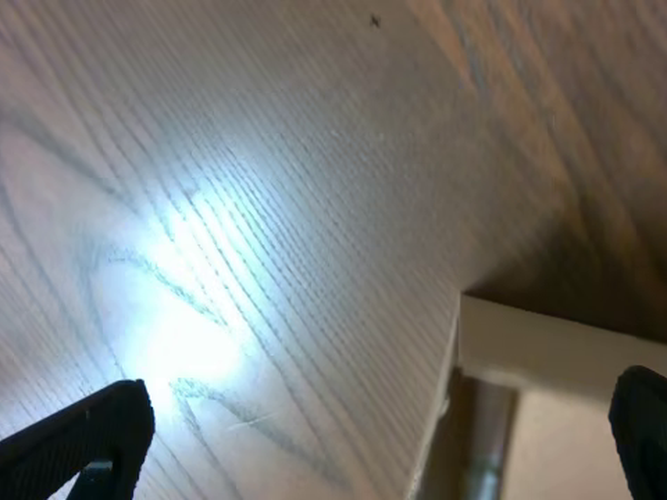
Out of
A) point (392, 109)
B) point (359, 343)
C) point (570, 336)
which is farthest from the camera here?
point (359, 343)

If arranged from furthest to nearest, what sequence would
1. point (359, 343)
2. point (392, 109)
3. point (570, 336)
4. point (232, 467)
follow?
1. point (232, 467)
2. point (359, 343)
3. point (392, 109)
4. point (570, 336)

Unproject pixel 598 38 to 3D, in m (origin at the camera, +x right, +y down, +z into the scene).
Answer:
(0.124, -0.099, 0.200)

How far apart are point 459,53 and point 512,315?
0.425 ft

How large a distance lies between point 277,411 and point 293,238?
100 millimetres

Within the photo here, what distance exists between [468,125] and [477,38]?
0.136ft

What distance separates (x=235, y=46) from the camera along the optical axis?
236mm

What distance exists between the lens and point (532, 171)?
0.214 metres

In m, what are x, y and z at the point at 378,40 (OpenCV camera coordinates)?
(0.023, -0.104, 0.221)

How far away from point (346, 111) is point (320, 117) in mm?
14

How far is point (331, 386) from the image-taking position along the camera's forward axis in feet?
0.824

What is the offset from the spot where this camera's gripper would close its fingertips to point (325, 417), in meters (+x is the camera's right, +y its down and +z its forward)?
(-0.011, 0.060, 0.159)

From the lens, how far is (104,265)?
0.881 feet

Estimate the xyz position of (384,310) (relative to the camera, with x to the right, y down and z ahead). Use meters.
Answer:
(0.027, 0.032, 0.239)

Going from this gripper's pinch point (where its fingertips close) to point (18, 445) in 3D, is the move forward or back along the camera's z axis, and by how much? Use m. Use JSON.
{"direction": "back", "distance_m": 0.027}

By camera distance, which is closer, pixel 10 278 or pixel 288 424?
pixel 288 424

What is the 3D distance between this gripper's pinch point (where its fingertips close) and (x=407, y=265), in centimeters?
14.5

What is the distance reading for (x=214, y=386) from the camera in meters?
0.265

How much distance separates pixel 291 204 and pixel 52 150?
14.3 centimetres

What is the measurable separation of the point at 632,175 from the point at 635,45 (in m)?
0.060

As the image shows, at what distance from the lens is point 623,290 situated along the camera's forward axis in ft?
0.700

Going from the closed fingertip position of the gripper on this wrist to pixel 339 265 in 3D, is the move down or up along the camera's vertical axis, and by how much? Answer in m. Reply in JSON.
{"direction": "up", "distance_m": 0.026}

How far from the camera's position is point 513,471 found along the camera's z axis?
23.7cm

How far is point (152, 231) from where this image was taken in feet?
0.851

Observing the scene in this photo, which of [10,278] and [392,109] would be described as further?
[10,278]

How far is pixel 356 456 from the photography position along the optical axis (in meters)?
0.254
